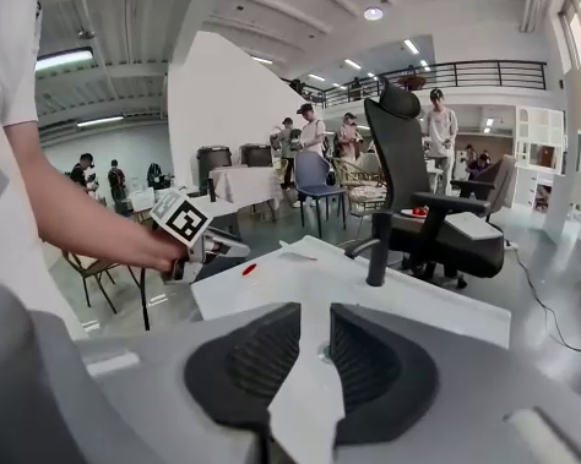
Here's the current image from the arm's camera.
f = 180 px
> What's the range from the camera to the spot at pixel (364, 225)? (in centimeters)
Roughly 192.2 cm
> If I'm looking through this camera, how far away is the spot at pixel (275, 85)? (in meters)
Roughly 3.719 m
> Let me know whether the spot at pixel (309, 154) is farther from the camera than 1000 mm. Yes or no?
Yes
